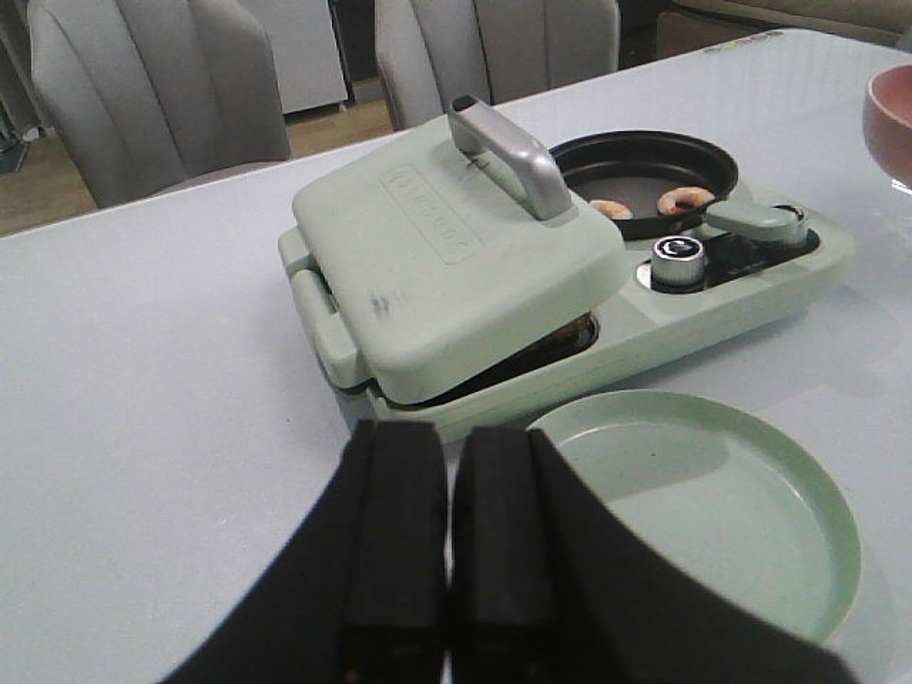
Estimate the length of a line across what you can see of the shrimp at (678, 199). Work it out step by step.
Physical span ~ 4.0 cm
Edges: (657, 206), (707, 191)
Apparent span = sqrt((707 - 657)**2 + (206 - 191)**2) = 52 px
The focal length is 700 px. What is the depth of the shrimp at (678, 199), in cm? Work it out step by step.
Depth = focal length * physical span / apparent span = 700 * 4.0 / 52 = 53.8 cm
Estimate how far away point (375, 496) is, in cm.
9.1
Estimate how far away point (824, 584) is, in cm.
33.1
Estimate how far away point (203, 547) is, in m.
0.407
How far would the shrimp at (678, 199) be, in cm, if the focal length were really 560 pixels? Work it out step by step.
Depth = focal length * physical span / apparent span = 560 * 4.0 / 52 = 43.1 cm
